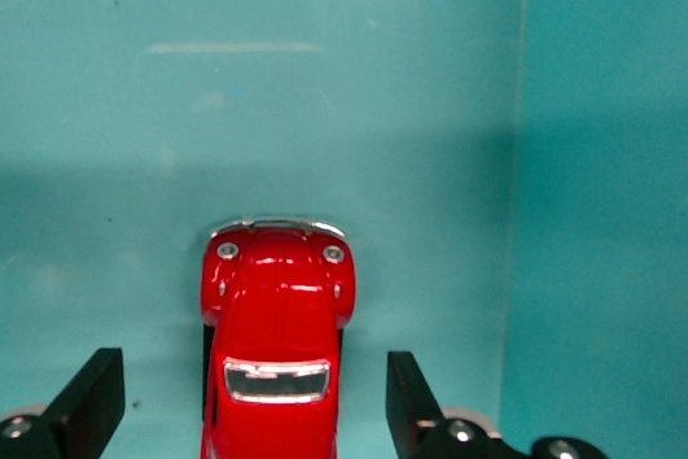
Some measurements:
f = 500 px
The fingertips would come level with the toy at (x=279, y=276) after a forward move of 1.5 cm.
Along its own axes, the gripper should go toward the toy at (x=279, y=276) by 0.6 cm right and 2.6 cm up.
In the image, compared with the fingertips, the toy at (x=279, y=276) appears higher.
